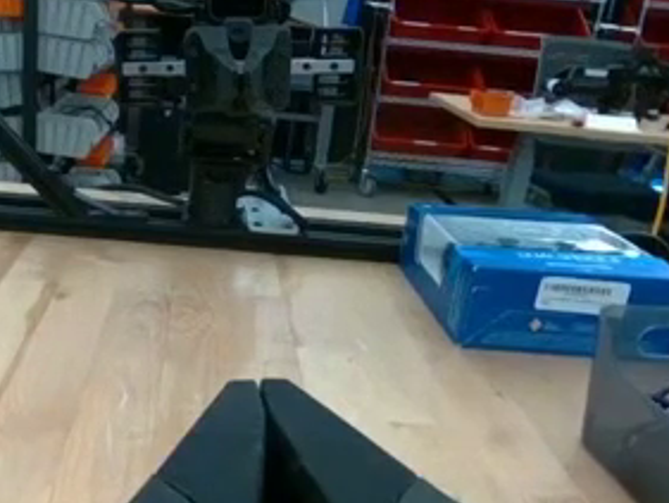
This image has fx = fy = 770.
- far object the spot at (322, 394) vs the spot at (153, 230): the spot at (153, 230)
- camera-to-spot at (553, 184) distance: 3.53m
- closer: the spot at (86, 5) or the spot at (74, 258): the spot at (74, 258)
- the spot at (579, 58) z-depth: 2.81m
